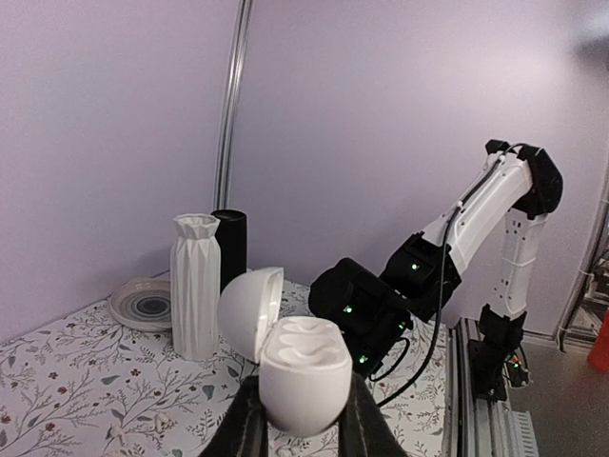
- closer to viewer point (115, 338) vs point (334, 54): point (115, 338)
- depth of point (455, 430): 39 cm
- shallower of point (514, 277) and point (563, 227): point (514, 277)
- closer one (point (168, 415), point (510, 232)): point (168, 415)
- point (455, 430) → point (334, 54) length: 84 cm
